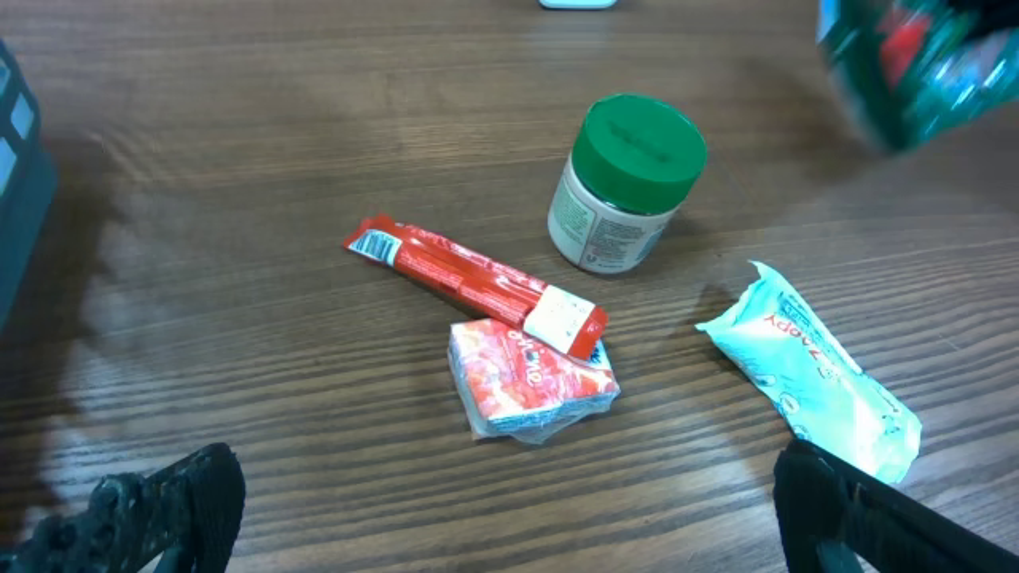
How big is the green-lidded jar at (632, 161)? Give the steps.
True size ≈ 10.1 cm
Edge pixels: (572, 262), (667, 104)
Apparent size = √((667 − 572)² + (262 − 104)²) = 184 px
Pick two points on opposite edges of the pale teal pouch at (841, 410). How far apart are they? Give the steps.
True size ≈ 12.6 cm
Edge pixels: (737, 301), (904, 476)
Apparent size = √((904 − 737)² + (476 − 301)²) = 242 px
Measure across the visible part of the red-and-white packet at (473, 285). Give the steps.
True size ≈ 2.6 cm
Edge pixels: (465, 303), (487, 258)
Apparent size = √((487 − 465)² + (303 − 258)²) = 50 px
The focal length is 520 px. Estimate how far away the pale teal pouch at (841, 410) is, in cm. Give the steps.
Distance from the camera = focal length × true size / apparent size = 520 × 12.6 / 242 = 27.1 cm
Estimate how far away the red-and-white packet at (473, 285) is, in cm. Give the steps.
Distance from the camera = focal length × true size / apparent size = 520 × 2.6 / 50 = 27.0 cm
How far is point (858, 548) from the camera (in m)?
0.071
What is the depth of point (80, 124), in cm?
30.9
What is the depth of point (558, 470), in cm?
24.8
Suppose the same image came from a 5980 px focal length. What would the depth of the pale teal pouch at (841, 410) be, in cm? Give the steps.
Distance from the camera = focal length × true size / apparent size = 5980 × 12.6 / 242 = 311.4 cm
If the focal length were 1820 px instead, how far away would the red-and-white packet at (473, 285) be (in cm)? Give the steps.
Distance from the camera = focal length × true size / apparent size = 1820 × 2.6 / 50 = 94.6 cm
